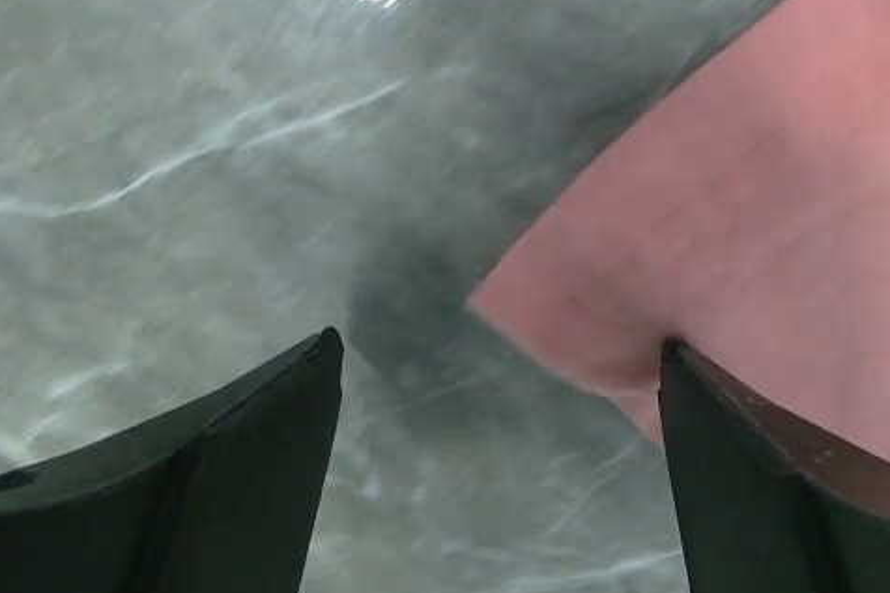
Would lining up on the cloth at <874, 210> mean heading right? Yes
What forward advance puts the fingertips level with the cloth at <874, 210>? About 0.5 inches
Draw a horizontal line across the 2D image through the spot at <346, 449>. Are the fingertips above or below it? Above
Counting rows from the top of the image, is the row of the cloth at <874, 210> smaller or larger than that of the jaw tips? Smaller
